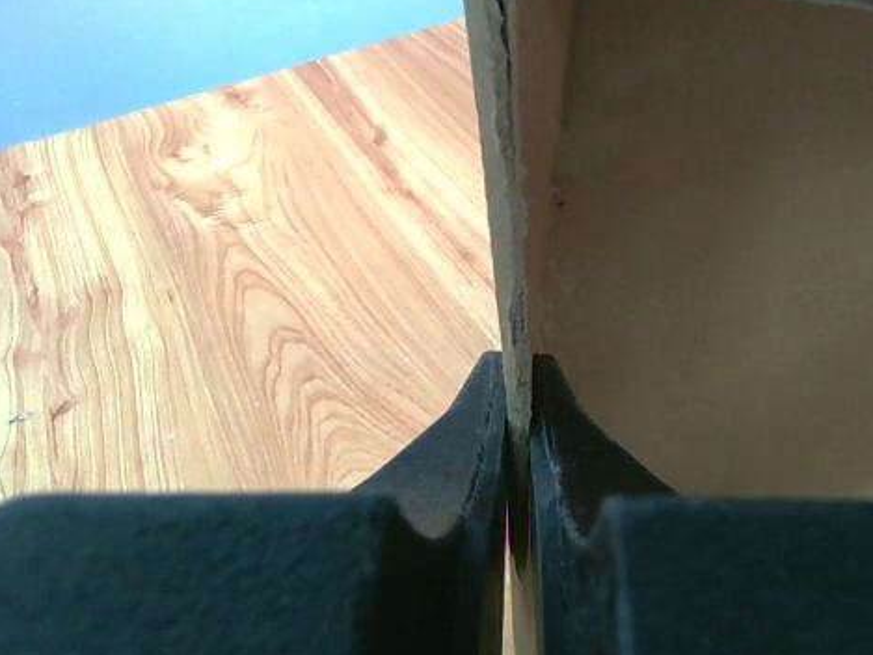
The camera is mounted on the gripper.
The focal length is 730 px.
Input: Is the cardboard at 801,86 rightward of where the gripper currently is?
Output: Yes.
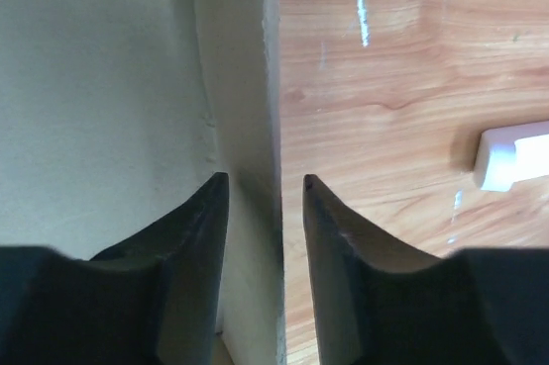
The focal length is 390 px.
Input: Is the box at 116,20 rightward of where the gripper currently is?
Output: No.
